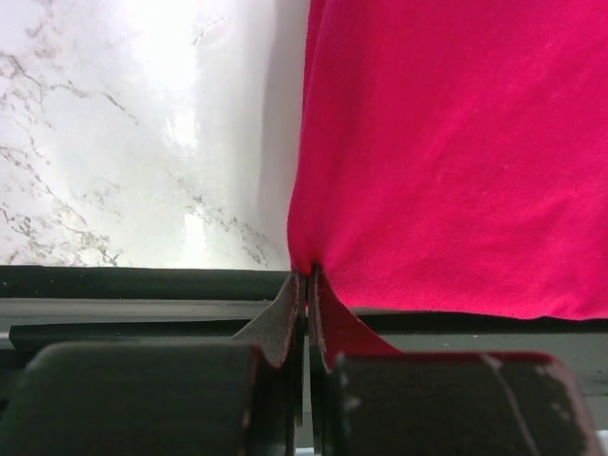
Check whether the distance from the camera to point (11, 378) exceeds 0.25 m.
no
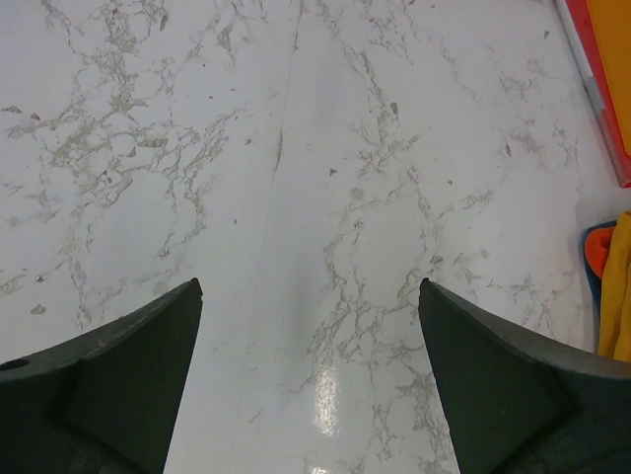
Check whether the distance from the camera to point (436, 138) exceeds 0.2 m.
yes
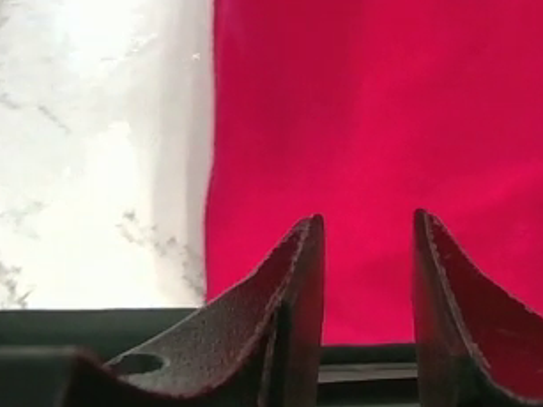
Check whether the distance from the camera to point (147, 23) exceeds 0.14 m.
yes
